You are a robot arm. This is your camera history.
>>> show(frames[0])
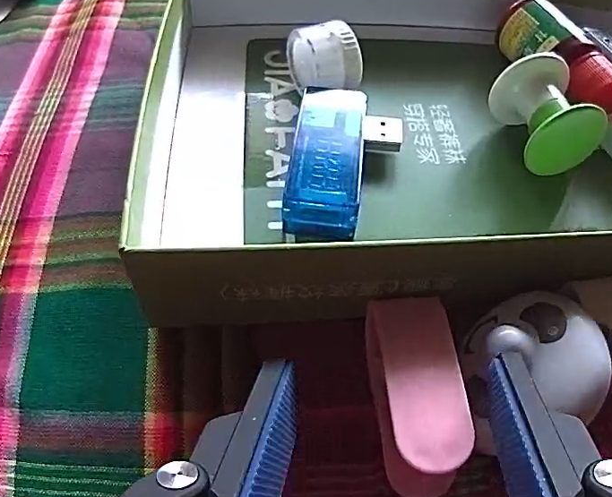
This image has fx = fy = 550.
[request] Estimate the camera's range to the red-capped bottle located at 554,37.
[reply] Roughly 18.5 cm.
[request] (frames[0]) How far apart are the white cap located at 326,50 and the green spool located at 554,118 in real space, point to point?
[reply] Roughly 7.9 cm.
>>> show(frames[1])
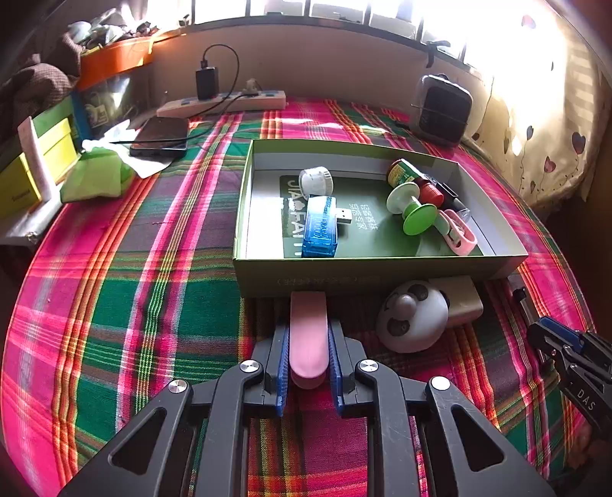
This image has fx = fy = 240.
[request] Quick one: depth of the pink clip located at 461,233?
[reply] Roughly 16.4 cm.
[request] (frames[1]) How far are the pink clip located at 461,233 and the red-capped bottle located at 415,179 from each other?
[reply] Roughly 6.3 cm.
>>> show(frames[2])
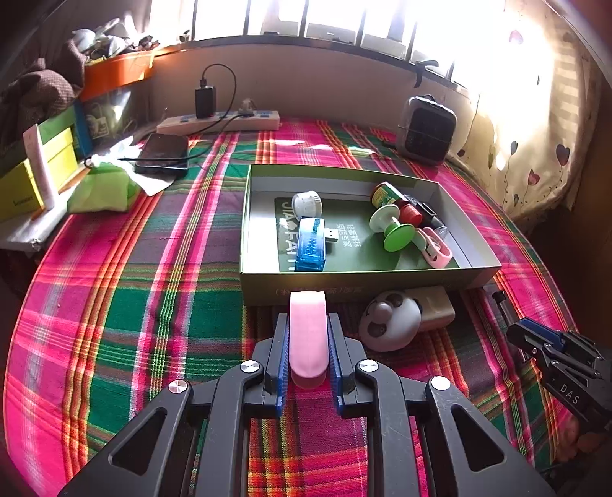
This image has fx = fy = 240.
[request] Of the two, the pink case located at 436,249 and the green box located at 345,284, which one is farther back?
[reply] The pink case.
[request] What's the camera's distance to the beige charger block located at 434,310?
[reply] Roughly 15.0 cm.
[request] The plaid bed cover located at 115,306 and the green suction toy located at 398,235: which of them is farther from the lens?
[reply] The green suction toy.
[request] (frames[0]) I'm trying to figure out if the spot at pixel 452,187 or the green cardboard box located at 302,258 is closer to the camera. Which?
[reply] The green cardboard box located at 302,258.
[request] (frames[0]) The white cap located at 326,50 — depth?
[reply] Roughly 17.7 cm.
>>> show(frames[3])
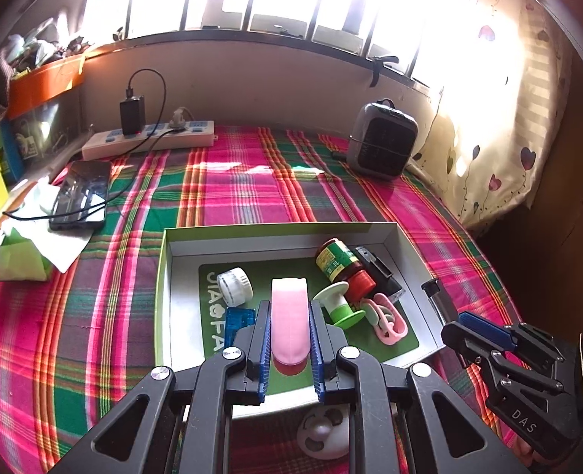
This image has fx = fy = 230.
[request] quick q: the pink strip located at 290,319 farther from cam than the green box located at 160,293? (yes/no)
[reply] No.
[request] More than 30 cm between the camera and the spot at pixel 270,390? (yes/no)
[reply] No.
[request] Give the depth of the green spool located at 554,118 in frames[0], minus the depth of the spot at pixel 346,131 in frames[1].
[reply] -16.3 cm.
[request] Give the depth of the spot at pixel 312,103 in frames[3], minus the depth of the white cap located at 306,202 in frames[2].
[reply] 27.4 cm.
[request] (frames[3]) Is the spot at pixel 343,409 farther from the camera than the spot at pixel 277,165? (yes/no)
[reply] No.
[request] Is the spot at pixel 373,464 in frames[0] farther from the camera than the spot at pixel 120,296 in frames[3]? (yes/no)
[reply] No.
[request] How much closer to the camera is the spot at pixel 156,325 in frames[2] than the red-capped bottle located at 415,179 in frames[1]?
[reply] 5.1 cm.
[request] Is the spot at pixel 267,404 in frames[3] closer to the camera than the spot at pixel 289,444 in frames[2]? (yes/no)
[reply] No.
